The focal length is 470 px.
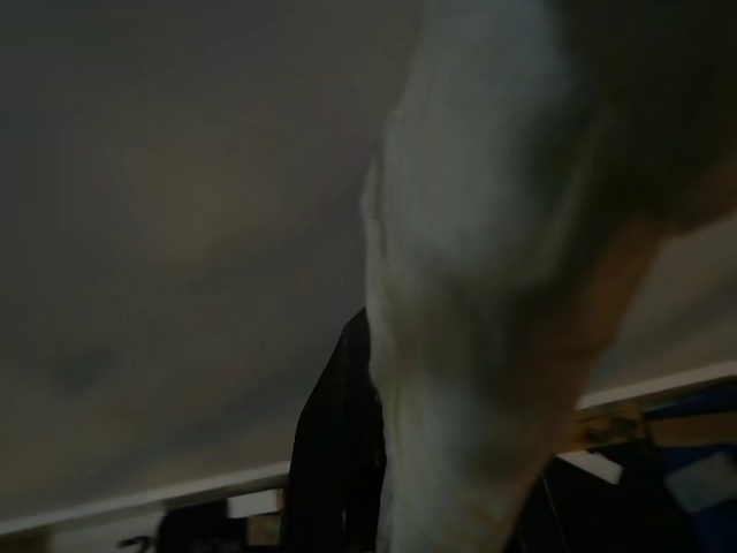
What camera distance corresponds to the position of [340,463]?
67mm

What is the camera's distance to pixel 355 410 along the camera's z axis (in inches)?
2.79

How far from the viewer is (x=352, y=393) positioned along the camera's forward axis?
73 millimetres
